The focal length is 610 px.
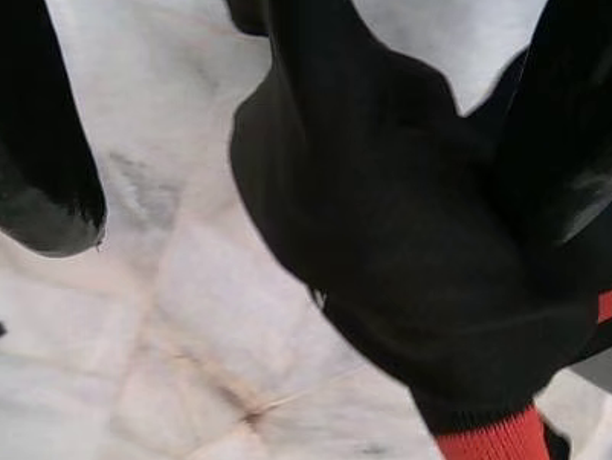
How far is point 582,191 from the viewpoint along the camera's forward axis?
0.083 metres

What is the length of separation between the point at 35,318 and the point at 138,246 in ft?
0.653

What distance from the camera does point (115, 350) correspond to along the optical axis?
0.907m

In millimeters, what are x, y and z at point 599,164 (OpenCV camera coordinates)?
(35, -8, 78)

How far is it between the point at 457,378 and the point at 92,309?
0.857m

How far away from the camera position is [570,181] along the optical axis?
0.272 ft

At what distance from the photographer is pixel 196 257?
87.3cm

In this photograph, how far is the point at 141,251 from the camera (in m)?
0.866

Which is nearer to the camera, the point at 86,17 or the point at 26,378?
the point at 86,17

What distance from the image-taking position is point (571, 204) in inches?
3.38

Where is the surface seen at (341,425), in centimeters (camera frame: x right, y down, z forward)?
(5.6, 31.4, 97.1)

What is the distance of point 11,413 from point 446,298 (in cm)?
100.5

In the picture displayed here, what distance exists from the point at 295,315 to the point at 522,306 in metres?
0.815

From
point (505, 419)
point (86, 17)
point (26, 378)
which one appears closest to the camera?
point (505, 419)

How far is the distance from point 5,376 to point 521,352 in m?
0.971

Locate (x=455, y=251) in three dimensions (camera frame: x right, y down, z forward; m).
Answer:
(0.023, 0.003, 0.098)

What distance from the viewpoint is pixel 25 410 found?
0.926 m

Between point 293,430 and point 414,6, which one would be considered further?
point 293,430

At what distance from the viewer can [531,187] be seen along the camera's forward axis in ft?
0.297

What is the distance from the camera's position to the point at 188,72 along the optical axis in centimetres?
80.3

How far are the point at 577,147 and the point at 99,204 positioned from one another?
0.067 metres

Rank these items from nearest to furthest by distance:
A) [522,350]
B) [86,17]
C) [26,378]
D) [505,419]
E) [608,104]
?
[608,104]
[522,350]
[505,419]
[86,17]
[26,378]

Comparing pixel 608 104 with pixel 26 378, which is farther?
pixel 26 378
